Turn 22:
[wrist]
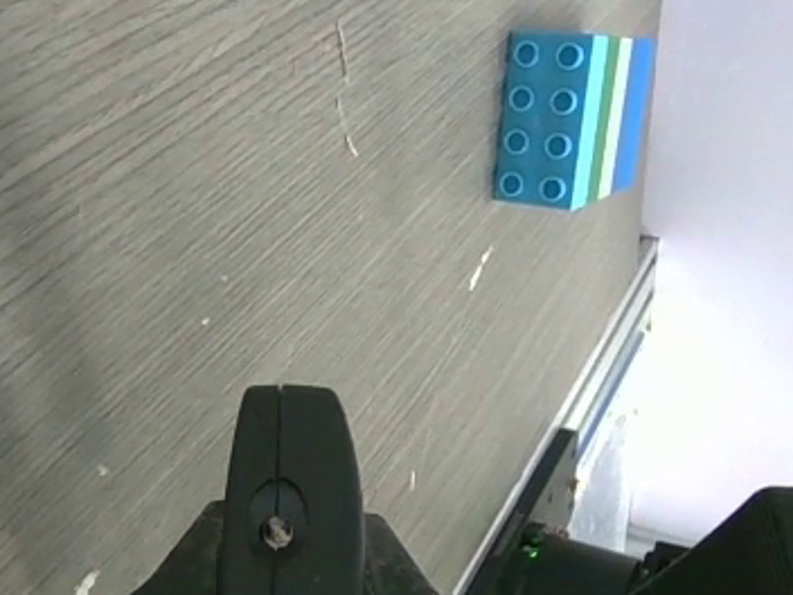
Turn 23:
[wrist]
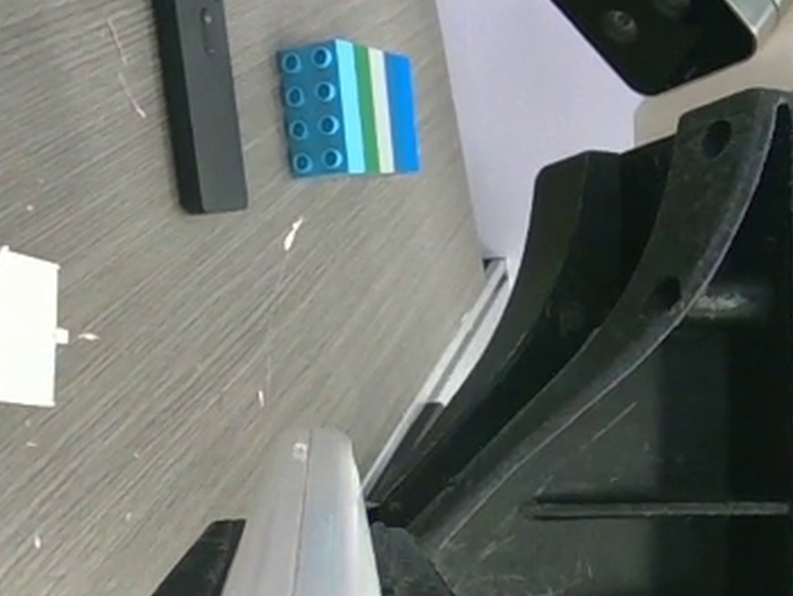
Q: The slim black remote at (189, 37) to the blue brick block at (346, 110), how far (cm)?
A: 10.9 cm
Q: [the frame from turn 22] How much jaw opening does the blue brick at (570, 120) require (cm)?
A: 3.5 cm
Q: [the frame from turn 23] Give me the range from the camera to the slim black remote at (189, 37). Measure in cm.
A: 39.4 cm
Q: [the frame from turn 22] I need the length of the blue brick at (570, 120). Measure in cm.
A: 6.2 cm
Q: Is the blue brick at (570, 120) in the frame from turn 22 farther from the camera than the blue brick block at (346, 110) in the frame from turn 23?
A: no
